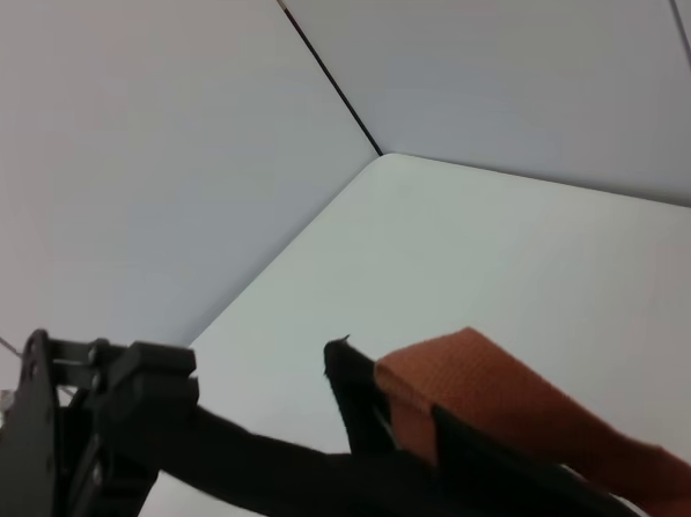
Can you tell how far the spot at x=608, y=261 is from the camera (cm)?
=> 47.5 centimetres
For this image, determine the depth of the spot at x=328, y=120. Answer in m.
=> 0.756 metres
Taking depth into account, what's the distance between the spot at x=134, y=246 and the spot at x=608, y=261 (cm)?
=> 43.3 centimetres
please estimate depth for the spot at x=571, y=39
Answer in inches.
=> 16.9 inches
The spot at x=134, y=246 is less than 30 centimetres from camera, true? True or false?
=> false
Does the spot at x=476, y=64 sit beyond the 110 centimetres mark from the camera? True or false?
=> false
